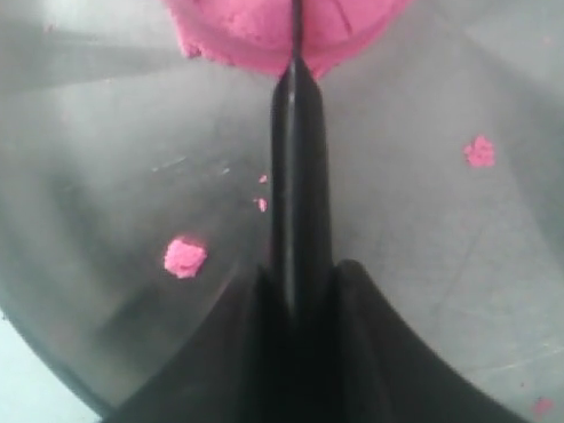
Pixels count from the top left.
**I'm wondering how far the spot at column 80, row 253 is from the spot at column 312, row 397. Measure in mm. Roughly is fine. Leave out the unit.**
68

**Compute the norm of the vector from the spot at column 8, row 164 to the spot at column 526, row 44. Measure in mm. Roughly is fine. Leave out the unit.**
135

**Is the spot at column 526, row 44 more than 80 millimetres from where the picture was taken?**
Yes

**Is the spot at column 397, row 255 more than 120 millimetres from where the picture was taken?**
Yes

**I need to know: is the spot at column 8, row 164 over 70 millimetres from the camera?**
Yes

